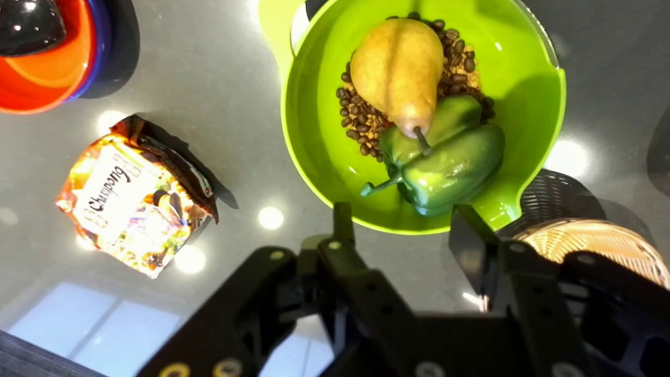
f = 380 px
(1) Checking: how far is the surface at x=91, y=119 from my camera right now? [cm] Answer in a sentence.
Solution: The camera sees the surface at x=91, y=119 at a depth of 39.0 cm.
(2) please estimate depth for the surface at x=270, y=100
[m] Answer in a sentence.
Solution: The surface at x=270, y=100 appears at a camera distance of 0.359 m.
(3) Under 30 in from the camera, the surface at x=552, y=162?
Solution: Yes
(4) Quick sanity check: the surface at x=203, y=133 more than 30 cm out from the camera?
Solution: Yes
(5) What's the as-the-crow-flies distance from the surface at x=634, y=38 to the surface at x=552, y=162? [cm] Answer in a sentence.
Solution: In the real scene, the surface at x=634, y=38 and the surface at x=552, y=162 are separated by 11.3 cm, point to point.
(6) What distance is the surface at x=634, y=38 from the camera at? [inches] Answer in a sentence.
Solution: The surface at x=634, y=38 appears at a camera distance of 12.0 in.
